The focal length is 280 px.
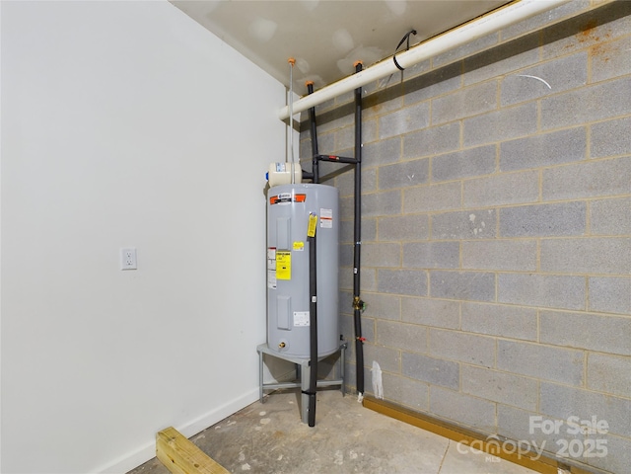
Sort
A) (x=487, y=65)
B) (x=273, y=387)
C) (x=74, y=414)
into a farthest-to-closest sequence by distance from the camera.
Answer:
(x=273, y=387) > (x=487, y=65) > (x=74, y=414)

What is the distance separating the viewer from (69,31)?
4.17 feet

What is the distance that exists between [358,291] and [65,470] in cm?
175

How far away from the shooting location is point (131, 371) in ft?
4.76

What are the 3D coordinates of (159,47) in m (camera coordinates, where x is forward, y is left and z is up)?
(1.58, 0.88, 1.06)

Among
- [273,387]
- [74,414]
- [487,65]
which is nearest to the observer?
[74,414]

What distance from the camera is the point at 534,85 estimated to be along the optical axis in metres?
1.49

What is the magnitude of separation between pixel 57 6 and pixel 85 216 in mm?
928

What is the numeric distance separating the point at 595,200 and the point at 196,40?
2.36 metres

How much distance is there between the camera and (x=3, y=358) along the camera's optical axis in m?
1.10

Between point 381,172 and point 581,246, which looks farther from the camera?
point 381,172

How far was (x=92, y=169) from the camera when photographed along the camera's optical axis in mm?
1331

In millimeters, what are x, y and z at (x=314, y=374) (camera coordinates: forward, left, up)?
(1738, 9, -852)

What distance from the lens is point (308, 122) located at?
2.43m

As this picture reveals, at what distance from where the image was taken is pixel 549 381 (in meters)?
1.44

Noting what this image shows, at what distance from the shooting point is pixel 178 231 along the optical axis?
165 centimetres

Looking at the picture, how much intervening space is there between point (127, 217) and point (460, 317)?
76.6 inches

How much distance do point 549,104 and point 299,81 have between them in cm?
171

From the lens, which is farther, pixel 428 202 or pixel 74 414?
pixel 428 202

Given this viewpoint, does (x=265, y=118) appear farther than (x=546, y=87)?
Yes

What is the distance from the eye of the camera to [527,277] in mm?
1496

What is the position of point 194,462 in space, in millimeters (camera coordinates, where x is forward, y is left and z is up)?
(1323, 570, -1063)

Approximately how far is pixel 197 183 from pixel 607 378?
93.3 inches
